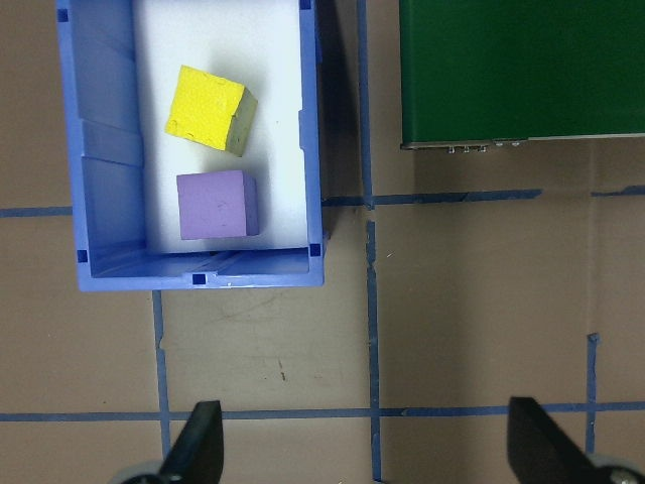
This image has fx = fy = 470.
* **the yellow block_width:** 7.7 cm
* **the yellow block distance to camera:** 40.8 cm
